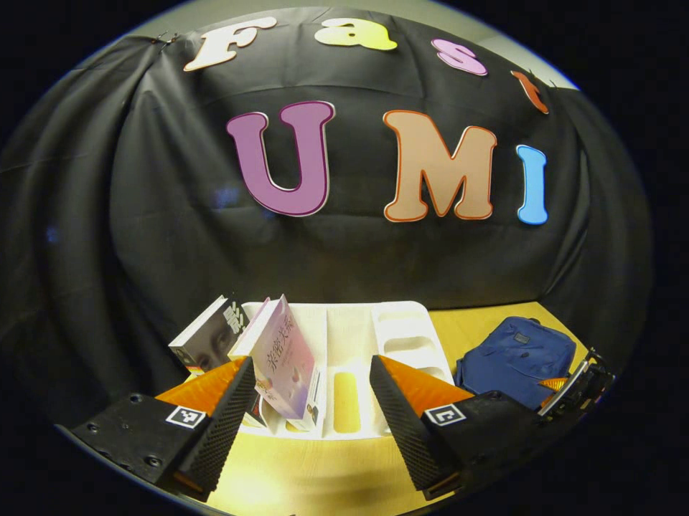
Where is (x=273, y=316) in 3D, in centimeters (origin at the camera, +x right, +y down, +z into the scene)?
(-9.3, 8.9, 28.8)

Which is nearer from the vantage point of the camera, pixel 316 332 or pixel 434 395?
pixel 434 395

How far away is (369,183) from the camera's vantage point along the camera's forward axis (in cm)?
49.5

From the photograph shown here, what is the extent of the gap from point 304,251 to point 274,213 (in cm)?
13.3

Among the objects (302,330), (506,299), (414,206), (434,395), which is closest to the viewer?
(434,395)

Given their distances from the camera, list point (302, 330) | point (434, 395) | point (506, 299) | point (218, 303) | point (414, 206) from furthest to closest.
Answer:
point (506, 299), point (414, 206), point (302, 330), point (218, 303), point (434, 395)

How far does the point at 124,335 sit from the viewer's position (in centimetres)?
39.3

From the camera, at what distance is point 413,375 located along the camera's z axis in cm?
11.2

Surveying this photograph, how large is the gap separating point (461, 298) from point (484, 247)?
8.00 inches

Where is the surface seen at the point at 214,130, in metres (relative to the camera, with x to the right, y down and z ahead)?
(-0.295, -0.355, 0.404)

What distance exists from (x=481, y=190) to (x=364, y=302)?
1.619ft

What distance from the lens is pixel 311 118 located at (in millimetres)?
348

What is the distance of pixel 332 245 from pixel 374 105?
402 millimetres

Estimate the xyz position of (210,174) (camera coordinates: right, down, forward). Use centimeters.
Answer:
(-31.7, -23.7, 45.7)

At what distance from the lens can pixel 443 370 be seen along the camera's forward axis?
0.27m

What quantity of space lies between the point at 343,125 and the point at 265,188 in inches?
9.43

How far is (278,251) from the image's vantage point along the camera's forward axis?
0.58 m

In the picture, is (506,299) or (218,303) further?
(506,299)

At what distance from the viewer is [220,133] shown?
1.351 ft

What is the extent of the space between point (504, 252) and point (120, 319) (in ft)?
3.87

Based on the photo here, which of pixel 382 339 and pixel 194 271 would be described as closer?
pixel 382 339

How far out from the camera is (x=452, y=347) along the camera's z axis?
51.8 cm

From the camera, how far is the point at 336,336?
0.43m
